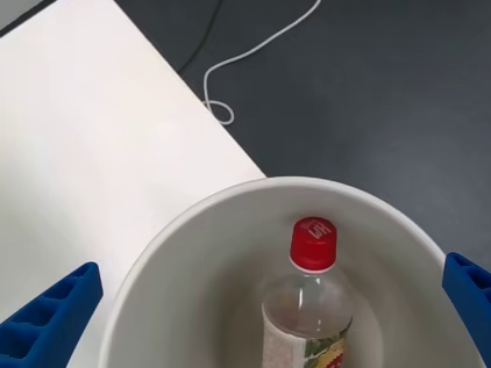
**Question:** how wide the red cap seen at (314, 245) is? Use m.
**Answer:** 0.030 meters.

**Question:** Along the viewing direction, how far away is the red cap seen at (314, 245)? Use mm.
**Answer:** 306 millimeters.

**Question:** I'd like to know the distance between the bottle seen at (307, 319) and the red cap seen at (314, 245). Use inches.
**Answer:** 2.2 inches.

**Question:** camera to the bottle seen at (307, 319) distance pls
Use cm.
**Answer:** 31.8 centimeters.

